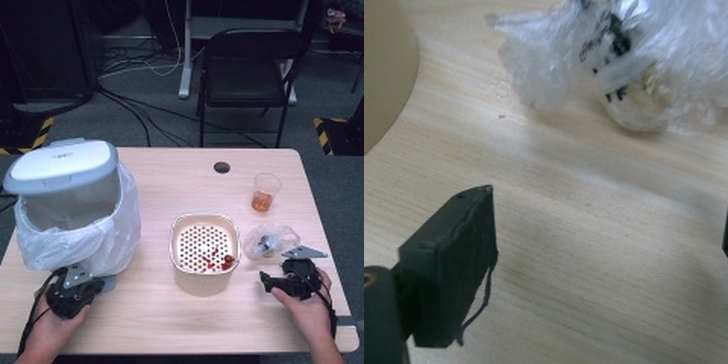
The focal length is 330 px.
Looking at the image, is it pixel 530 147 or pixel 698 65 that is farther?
pixel 530 147

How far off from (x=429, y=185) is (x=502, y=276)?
0.05 m

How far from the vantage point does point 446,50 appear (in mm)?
165

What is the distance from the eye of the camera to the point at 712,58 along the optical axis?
0.09m

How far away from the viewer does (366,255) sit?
0.411 feet

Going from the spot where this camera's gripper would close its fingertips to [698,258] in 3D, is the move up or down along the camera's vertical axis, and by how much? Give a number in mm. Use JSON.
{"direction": "down", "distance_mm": 20}

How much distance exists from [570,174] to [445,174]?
5.0cm

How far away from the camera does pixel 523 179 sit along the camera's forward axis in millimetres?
130

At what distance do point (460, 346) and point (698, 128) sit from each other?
4.10 inches

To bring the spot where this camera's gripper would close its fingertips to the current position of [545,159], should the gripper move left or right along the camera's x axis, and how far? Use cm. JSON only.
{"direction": "left", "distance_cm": 2.1}

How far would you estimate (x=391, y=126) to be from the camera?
14.8 cm

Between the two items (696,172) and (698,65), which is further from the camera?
(696,172)

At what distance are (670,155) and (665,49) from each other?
0.05m

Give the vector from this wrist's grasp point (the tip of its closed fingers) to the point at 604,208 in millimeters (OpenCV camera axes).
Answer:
(1, 3, 10)

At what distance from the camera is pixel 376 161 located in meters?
0.14

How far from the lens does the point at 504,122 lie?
14.3cm

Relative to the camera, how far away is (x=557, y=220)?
12.1 centimetres

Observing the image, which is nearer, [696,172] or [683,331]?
[683,331]

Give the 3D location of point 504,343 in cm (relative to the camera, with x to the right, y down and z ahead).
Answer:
(-1.3, 5.1, 10.7)

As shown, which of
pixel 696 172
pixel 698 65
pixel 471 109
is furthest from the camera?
pixel 471 109

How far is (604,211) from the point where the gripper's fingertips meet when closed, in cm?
1.1

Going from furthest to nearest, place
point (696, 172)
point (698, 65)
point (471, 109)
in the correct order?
point (471, 109) → point (696, 172) → point (698, 65)

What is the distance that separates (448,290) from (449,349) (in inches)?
2.10

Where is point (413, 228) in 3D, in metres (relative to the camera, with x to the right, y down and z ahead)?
(-0.049, 0.017, 0.127)

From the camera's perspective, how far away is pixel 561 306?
10.9cm

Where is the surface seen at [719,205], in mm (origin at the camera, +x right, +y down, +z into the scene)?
(64, 9, 116)
